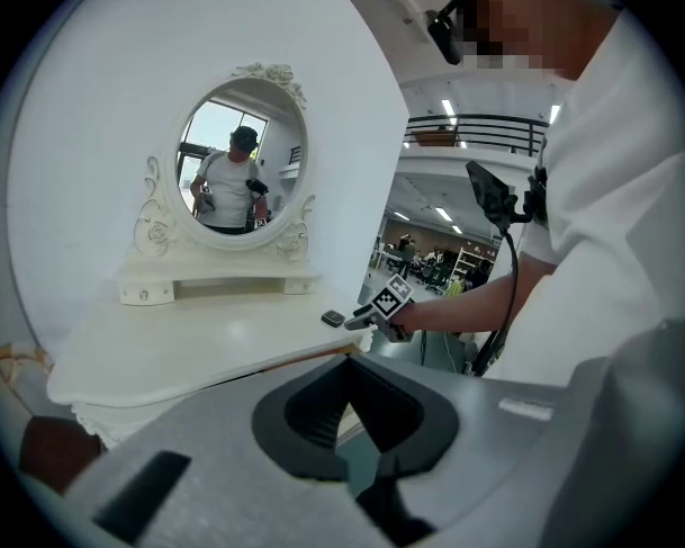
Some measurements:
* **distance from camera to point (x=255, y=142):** 20.1 inches
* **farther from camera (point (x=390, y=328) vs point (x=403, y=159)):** Point (x=403, y=159)
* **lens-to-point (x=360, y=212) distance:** 40.0 inches
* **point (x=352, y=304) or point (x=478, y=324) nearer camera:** Point (x=478, y=324)
